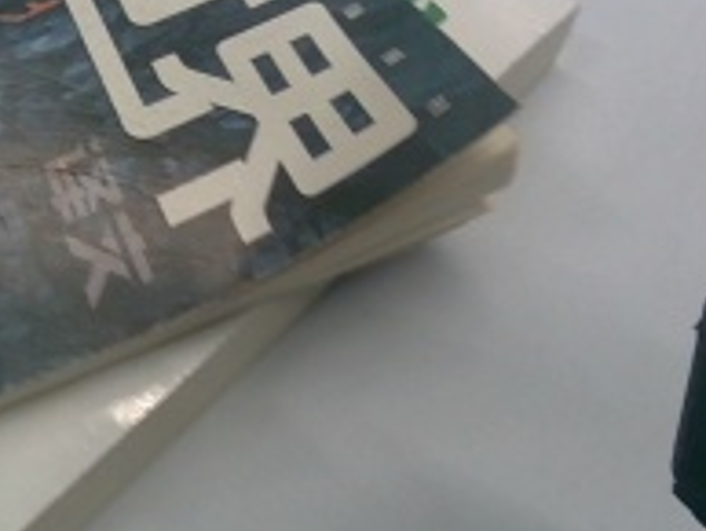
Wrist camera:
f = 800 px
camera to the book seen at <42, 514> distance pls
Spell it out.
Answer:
Ten centimetres
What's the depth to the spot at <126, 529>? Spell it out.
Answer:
Twelve centimetres
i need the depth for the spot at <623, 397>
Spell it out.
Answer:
Fifteen centimetres
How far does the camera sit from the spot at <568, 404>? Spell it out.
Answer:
Fourteen centimetres
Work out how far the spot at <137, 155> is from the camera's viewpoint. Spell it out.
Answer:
Thirteen centimetres
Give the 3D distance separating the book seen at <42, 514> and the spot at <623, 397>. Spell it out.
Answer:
Ten centimetres
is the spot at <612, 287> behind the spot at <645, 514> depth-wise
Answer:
Yes
